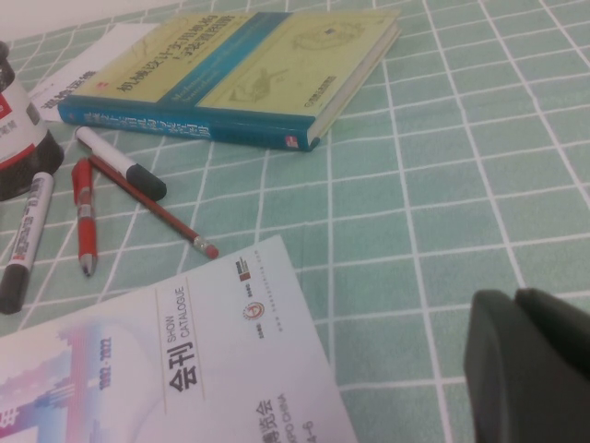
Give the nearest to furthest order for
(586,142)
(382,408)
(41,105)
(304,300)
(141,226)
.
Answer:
1. (382,408)
2. (304,300)
3. (586,142)
4. (141,226)
5. (41,105)

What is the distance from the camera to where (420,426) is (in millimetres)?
228

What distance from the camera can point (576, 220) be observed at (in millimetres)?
291

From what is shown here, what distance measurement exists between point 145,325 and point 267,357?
7.2 centimetres

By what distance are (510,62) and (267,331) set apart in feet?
0.974

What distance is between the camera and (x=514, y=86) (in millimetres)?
398

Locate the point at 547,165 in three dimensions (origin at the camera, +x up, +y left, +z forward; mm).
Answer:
(36, -151, 327)

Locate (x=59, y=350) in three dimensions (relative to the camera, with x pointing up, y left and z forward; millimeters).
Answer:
(-62, 115, 282)

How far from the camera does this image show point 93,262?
353 millimetres

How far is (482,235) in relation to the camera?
11.75 inches

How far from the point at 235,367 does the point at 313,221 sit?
0.120 m

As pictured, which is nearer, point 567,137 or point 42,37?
point 567,137

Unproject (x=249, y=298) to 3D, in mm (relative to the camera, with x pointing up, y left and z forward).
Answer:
(-35, 19, 276)

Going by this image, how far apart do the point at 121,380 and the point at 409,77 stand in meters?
0.315

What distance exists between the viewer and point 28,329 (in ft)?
1.005

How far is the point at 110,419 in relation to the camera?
9.56 inches

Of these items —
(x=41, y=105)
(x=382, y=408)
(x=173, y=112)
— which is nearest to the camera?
(x=382, y=408)

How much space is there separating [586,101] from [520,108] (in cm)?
4.0

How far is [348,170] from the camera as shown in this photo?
1.212 feet

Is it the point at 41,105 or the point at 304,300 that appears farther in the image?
the point at 41,105

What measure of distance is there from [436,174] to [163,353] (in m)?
0.195

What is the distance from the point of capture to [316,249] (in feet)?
1.055

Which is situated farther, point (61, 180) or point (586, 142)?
point (61, 180)
